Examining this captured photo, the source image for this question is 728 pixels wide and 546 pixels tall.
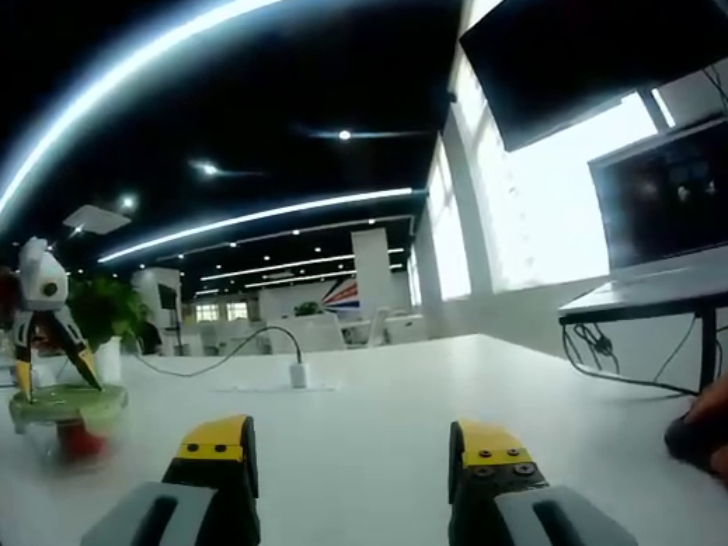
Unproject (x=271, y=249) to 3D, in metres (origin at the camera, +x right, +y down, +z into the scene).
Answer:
(-1.718, -0.451, 5.329)

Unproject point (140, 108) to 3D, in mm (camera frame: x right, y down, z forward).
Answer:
(-2076, -1562, 1860)

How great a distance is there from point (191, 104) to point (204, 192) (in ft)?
5.304

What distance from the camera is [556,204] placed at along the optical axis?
1102 millimetres

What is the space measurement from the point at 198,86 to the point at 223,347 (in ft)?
13.466

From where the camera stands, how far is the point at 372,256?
17.871ft

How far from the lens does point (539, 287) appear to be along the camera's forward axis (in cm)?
135.2

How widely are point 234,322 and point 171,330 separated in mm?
1249

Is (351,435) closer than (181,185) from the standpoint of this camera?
Yes

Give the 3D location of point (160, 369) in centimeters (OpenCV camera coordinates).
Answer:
(-73.4, 34.1, 84.4)

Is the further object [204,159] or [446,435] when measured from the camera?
[204,159]

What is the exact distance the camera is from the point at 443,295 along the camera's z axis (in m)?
4.061

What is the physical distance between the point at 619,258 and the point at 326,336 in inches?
58.96

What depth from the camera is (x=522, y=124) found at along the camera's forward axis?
0.477 metres

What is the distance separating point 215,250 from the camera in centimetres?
515.8

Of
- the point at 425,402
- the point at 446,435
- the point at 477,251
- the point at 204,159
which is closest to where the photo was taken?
the point at 446,435

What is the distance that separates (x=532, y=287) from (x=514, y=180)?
612mm

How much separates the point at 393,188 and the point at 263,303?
9.672 feet

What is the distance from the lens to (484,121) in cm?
172.3

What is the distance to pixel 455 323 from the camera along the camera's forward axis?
341.8 cm

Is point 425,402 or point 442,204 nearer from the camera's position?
point 425,402

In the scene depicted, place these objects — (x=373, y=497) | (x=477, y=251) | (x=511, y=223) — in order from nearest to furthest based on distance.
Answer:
(x=373, y=497)
(x=511, y=223)
(x=477, y=251)

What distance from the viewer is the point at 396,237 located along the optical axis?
553.4 cm
